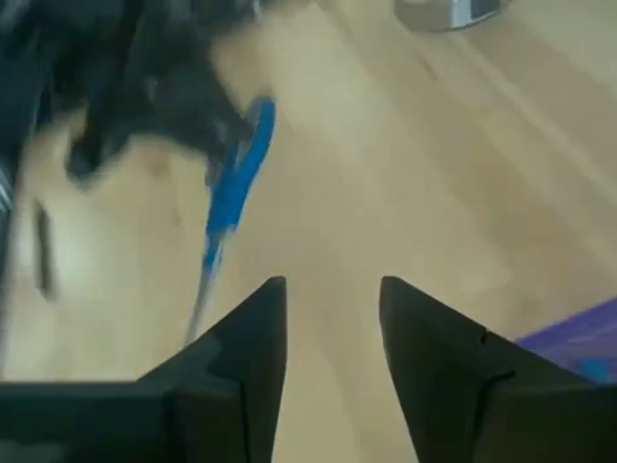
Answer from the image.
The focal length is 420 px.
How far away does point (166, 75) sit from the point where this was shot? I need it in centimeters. 23.0 cm
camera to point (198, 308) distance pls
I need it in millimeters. 358 mm
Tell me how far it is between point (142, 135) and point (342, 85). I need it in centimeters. 24.1 cm
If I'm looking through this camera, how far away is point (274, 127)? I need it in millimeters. 433 mm
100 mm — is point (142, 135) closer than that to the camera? no
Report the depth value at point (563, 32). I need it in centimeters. 36.9 cm
